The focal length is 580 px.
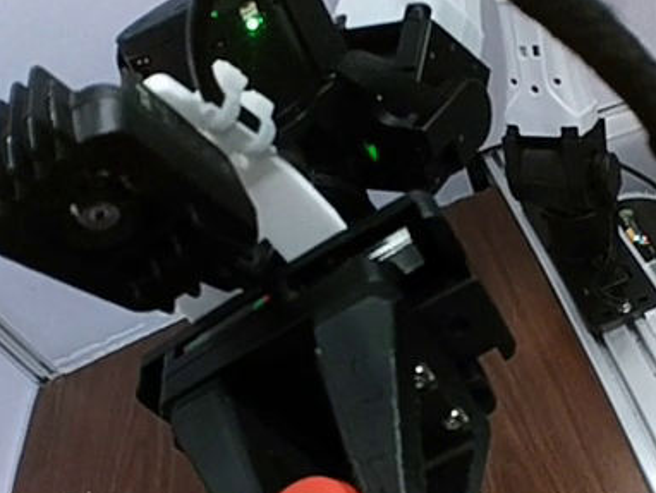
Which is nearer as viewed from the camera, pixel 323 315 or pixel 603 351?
pixel 323 315

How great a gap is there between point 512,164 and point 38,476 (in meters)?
0.657

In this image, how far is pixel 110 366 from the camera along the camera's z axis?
0.730m

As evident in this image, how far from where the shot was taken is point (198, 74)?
0.107 meters

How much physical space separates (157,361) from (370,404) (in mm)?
72

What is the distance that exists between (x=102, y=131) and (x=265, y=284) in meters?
0.075

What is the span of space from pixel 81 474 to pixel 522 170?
0.575 metres

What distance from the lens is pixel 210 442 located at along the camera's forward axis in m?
0.128

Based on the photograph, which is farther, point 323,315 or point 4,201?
point 323,315

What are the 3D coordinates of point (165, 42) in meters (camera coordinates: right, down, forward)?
(-0.052, -0.065, 0.171)

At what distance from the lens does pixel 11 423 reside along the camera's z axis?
0.734 meters

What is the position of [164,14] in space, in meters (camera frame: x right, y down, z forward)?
(-0.056, -0.077, 0.179)

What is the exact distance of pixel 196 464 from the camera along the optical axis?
12.8 cm

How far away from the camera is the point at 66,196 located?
0.286 feet

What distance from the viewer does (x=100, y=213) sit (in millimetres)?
94

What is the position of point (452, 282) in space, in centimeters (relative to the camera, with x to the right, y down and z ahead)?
(3.2, 0.9, 14.5)

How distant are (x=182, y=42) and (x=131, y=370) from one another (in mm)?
610

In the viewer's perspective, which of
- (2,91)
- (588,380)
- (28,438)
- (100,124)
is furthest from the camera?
(28,438)

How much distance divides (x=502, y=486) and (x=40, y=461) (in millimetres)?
587

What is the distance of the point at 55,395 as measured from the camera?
748 mm

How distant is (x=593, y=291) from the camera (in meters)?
0.454

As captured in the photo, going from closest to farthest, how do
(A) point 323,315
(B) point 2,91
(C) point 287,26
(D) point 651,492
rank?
(A) point 323,315 < (C) point 287,26 < (D) point 651,492 < (B) point 2,91

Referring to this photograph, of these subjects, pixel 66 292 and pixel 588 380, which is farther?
pixel 66 292
